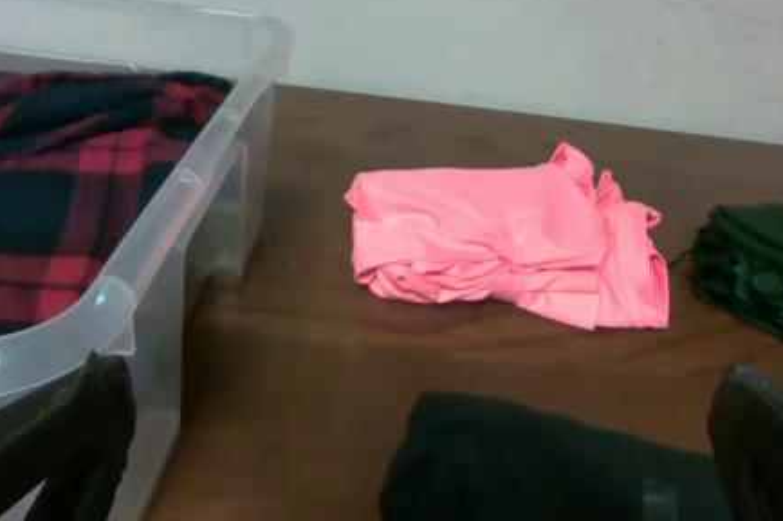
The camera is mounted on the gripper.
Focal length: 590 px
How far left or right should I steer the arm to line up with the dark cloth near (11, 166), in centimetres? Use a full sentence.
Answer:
The left/right displacement of the dark cloth near (11, 166) relative to the tool tip is 17.0 cm left.
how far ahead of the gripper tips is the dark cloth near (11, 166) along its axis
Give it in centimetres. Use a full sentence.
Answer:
Measured along the approach axis, the fingertips are short of the dark cloth near (11, 166) by 15.0 cm.
